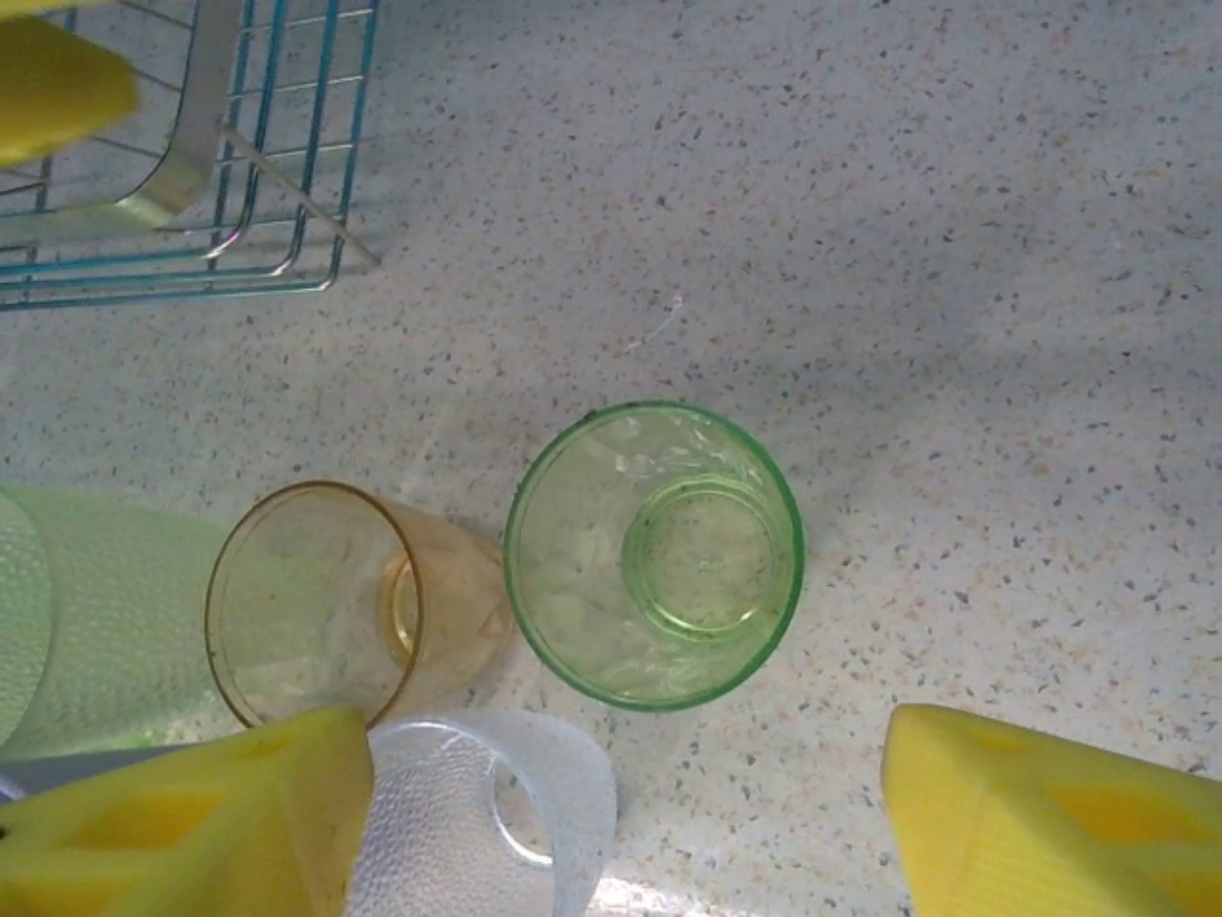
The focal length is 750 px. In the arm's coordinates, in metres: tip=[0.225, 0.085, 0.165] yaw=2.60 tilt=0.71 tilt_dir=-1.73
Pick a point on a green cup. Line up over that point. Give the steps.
Green cup: at (655, 553)
Spot straight below the gripper: (731, 684)
Gap right in the image ≈ -0.038 m
Gap up in the image ≈ 0.036 m
Image right, in the arm's axes = (cos(yaw), sin(yaw)) = (cos(2.60), sin(2.60)) = (-0.857, 0.516)
Image up, in the arm's axes = (-sin(yaw), cos(yaw)) = (-0.516, -0.857)
Move = gap right · image right + gap up · image up = -0.038 · (-0.857, 0.516) + 0.036 · (-0.516, -0.857) = (0.014, -0.050) m
Goal = tip + move = (0.225, 0.085) + (0.014, -0.050) = (0.239, 0.035) m
Length of the move = √(0.014² + (-0.050)²) = 0.052 m
Lined up before the move (within 0.02 m)? 0.052 ≥ 0.02, so no
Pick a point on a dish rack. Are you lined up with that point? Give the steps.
Dish rack: at (218, 201)
Spot straight below the gripper: (731, 684)
Gap right in the image ≈ -0.241 m
Gap up in the image ≈ 0.203 m
Image right, in the arm's axes = (cos(yaw), sin(yaw)) = (cos(2.60), sin(2.60)) = (-0.857, 0.516)
Image up, in the arm's axes = (-sin(yaw), cos(yaw)) = (-0.516, -0.857)
Move = gap right · image right + gap up · image up = -0.241 · (-0.857, 0.516) + 0.203 · (-0.516, -0.857) = (0.102, -0.298) m
Goal = tip + move = (0.225, 0.085) + (0.102, -0.298) = (0.327, -0.213) m
Length of the move = √(0.102² + (-0.298)²) = 0.315 m
Lined up (within 0.02 m)? 0.315 ≥ 0.02, so no
